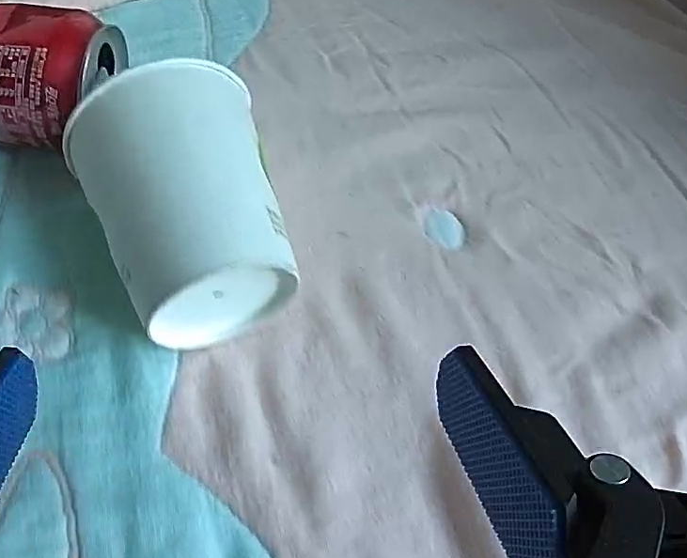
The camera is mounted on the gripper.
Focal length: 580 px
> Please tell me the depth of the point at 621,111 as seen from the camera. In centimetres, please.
31.6 centimetres
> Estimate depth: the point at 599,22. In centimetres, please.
37.3 centimetres
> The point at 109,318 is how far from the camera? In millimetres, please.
199 millimetres
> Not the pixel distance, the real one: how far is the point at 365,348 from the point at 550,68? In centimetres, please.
23.1 centimetres
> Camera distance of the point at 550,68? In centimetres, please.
33.0 centimetres
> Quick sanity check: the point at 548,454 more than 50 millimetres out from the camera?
yes
